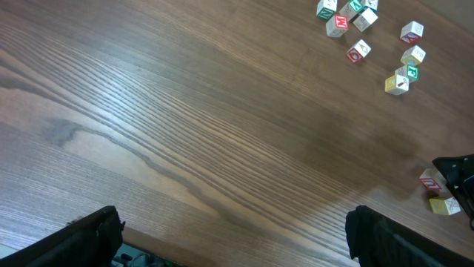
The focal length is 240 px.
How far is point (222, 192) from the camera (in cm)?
40.0
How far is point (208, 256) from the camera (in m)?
0.377
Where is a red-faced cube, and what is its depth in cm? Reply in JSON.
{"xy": [338, 23], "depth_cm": 48.3}
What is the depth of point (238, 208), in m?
0.400
